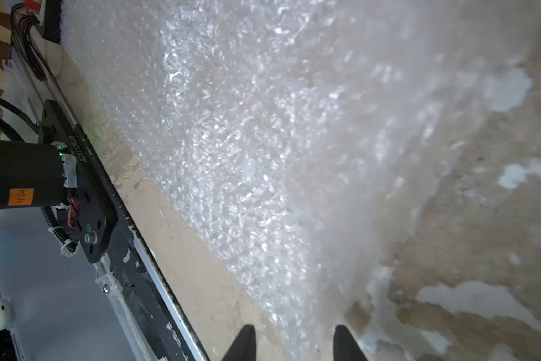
How big is the sideways gap from the hand to the bubble wrap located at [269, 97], and which way in mm? Format: JSON Positive means right. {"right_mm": -14}
In the image seen by the wrist camera, must the arm shift upward or downward to aim at the bubble wrap? Format: JSON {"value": "up"}
How far does the hand have to reach forward to get level with the bubble wrap in mm? Format: JSON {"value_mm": 77}
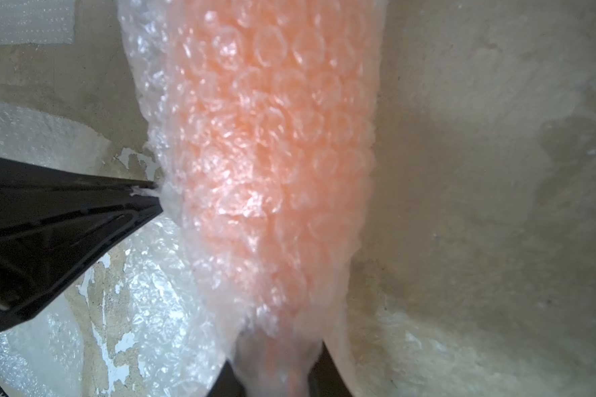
How big is the sideways gap from the hand to the bubble wrap located at [38, 20], and which way in mm? Format: JSON Count right as positive. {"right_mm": -260}
In the image seen by the wrist camera, must the arm shift upward or downward to aim at the bubble wrap located at [38, 20]? Format: JSON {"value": "up"}
How far does the hand have to reach forward to get level with the bubble wrap located at [38, 20] in mm? Format: JSON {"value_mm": 231}
